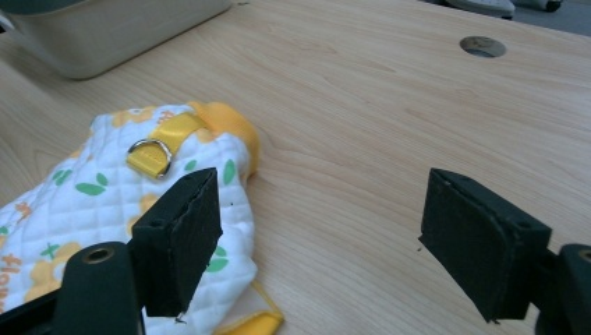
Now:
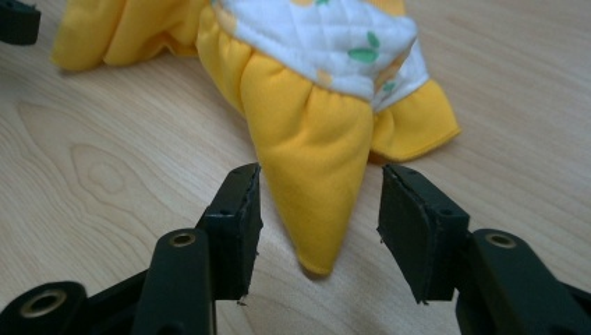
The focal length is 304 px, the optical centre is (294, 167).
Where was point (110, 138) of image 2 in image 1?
hidden
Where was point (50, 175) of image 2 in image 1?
hidden
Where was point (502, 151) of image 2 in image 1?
hidden
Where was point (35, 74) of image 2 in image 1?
hidden
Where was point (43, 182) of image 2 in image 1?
hidden
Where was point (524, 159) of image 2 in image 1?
hidden
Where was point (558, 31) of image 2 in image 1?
[486, 118]
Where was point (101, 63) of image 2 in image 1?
hidden
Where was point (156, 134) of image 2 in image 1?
hidden
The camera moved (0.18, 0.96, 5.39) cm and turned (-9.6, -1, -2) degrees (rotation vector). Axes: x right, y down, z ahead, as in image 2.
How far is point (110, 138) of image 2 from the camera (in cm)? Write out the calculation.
In image 1: hidden, so can't triangulate
Estimated depth ≈ 16.6 cm
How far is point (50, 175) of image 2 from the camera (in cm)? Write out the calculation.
In image 1: hidden, so can't triangulate
Estimated depth ≈ 15.5 cm
